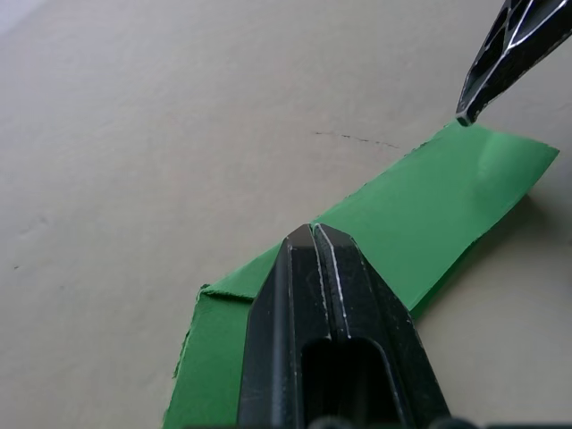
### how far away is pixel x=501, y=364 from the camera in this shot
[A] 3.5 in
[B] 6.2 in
A

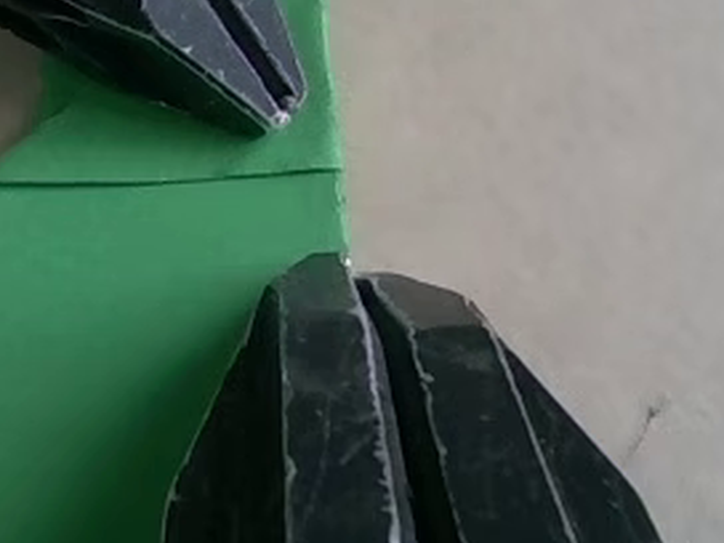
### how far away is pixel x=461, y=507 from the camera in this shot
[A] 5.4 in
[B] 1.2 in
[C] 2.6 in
C

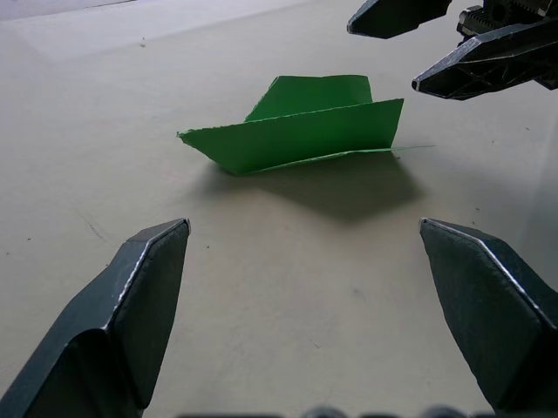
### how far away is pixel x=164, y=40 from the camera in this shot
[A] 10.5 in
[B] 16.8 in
A

